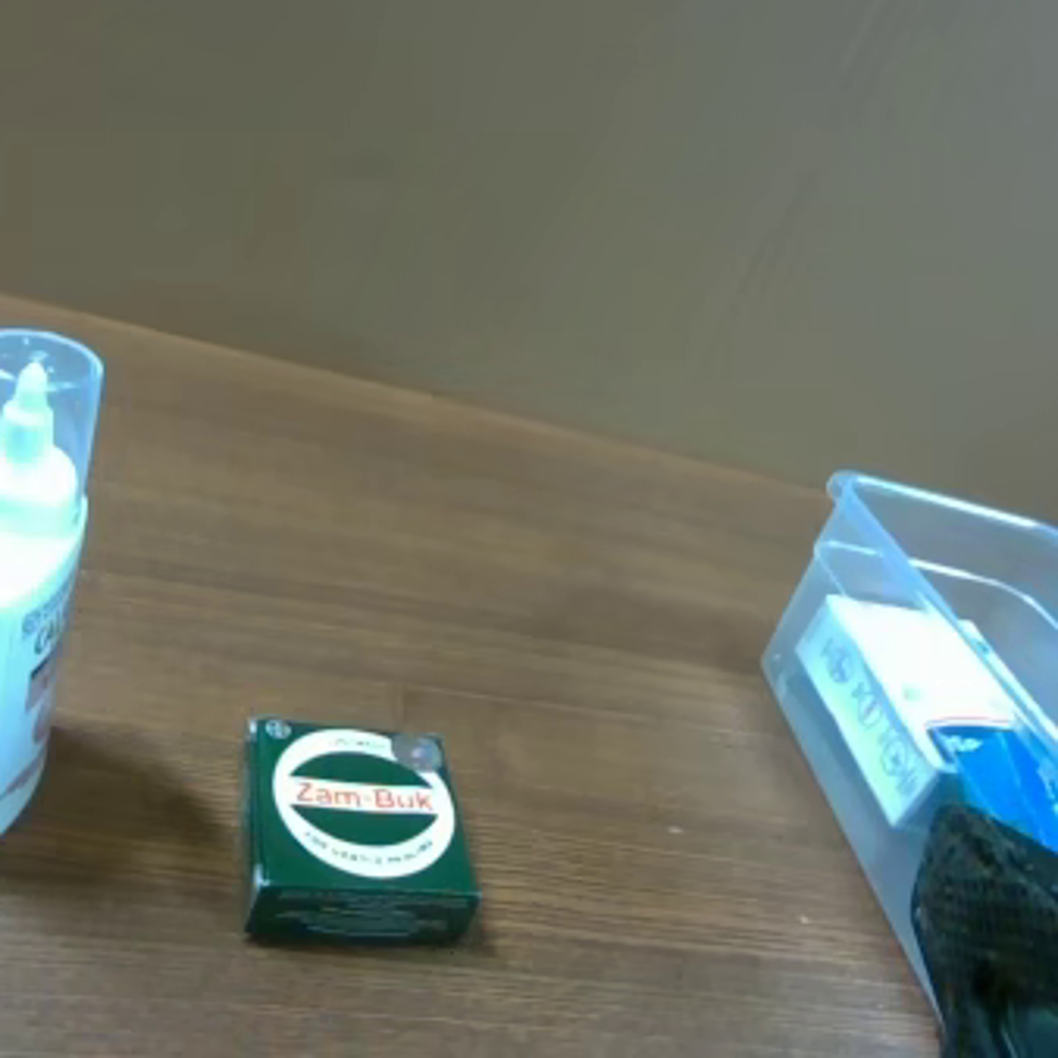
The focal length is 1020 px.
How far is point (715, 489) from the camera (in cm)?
64.5
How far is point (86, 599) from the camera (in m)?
0.380
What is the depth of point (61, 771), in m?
0.309
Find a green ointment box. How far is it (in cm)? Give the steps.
Location: (352, 806)
Edges: (248, 831), (461, 831)
Size in pixels = 461 - 248 = 213 px
Real size: about 6.2 cm
Depth = focal length * real size / size in pixels = 1020 * 6.2 / 213 = 29.7 cm
